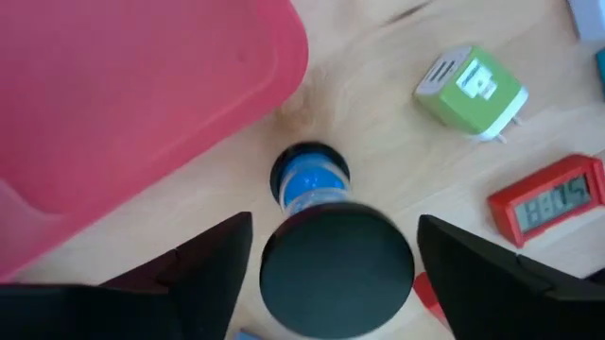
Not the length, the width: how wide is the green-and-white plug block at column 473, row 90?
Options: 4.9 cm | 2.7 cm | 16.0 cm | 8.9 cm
4.9 cm
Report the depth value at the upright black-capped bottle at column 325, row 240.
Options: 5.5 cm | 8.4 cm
8.4 cm
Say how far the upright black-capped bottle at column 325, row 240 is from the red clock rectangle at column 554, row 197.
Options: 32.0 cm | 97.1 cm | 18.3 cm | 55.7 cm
18.3 cm
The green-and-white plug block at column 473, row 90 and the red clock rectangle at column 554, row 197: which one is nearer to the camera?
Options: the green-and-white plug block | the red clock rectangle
the green-and-white plug block
